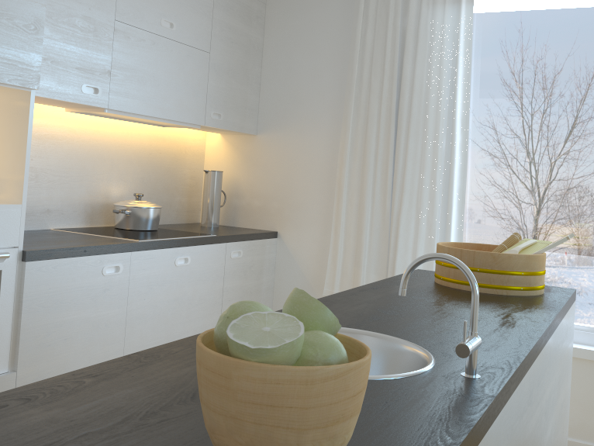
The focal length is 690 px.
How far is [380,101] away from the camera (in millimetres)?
3940

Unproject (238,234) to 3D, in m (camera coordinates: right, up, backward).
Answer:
(-0.33, -0.06, -3.90)

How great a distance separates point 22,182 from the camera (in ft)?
8.24

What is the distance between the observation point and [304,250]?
13.9 feet

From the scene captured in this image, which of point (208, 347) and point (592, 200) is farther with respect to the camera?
point (592, 200)

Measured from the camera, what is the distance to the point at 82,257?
9.19ft

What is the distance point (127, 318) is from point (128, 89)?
1073 millimetres

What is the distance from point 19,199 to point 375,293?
1.36 metres

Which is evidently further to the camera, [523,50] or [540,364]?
[523,50]

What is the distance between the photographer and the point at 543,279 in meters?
2.42

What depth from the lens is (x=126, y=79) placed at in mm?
3213

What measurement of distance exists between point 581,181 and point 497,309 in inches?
74.5

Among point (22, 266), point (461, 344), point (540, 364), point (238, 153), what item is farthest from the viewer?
point (238, 153)

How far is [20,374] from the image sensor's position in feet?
8.46

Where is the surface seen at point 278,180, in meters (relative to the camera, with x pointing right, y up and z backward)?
(-0.12, 0.27, -4.32)

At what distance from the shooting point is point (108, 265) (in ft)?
9.67

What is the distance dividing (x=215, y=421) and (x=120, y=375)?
16.0 inches

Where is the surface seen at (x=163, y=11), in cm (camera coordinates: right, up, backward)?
(-68, 108, -340)

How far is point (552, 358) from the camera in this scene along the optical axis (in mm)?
1975

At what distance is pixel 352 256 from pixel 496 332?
233 centimetres

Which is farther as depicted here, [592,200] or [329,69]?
[329,69]

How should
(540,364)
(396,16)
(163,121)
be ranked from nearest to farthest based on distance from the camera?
(540,364) → (163,121) → (396,16)

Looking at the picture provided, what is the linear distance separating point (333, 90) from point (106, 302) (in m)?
1.94
